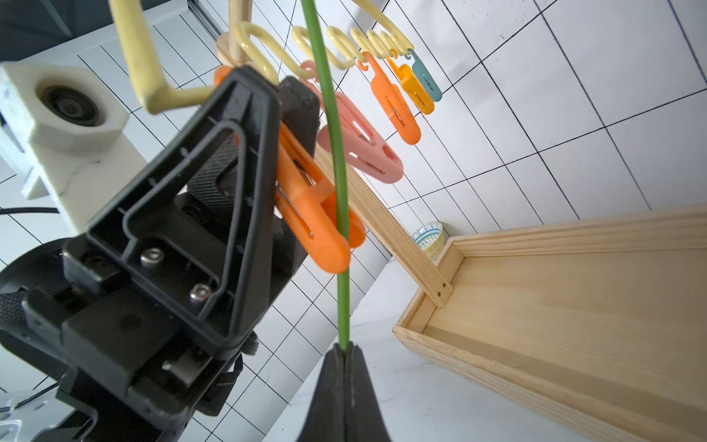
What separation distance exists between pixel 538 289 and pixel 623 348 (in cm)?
12.0

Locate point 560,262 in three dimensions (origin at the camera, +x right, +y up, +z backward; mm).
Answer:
(332, -59, -379)

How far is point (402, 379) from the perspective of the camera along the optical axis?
441 millimetres

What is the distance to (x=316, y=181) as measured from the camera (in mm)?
87

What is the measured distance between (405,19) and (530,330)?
0.486 metres

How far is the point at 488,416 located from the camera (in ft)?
0.999

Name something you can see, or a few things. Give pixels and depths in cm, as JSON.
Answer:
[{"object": "orange clip", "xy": [317, 225], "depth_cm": 7.4}]

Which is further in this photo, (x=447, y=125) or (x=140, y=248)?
(x=447, y=125)

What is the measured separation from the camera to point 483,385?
32.8 cm

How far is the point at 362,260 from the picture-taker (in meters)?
0.836

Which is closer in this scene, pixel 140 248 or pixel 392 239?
pixel 140 248

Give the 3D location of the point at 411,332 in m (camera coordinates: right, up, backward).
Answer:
(0.117, -0.181, -0.432)

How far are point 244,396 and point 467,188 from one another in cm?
74.9

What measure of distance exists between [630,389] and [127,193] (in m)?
0.405

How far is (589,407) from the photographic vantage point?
21.4 centimetres

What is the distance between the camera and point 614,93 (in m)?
0.319

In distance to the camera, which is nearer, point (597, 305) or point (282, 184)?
point (282, 184)

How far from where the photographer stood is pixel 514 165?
44.1 cm
